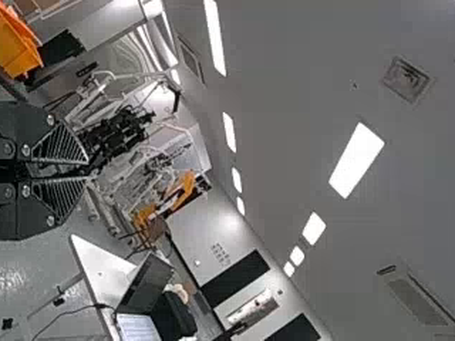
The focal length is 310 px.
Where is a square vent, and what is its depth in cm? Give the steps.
Location: (405, 80)
Endpoints: (389, 69), (423, 91)
Size in pixels = √((423 − 389)² + (91 − 69)²) = 40 px
Actual size ≈ 26.0 cm
Distance from the camera = focal length × actual size / size in pixels = 310 × 26.0 / 40 = 201.5 cm
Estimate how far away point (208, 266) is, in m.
8.445
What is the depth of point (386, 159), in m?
2.627
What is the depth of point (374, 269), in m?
3.888
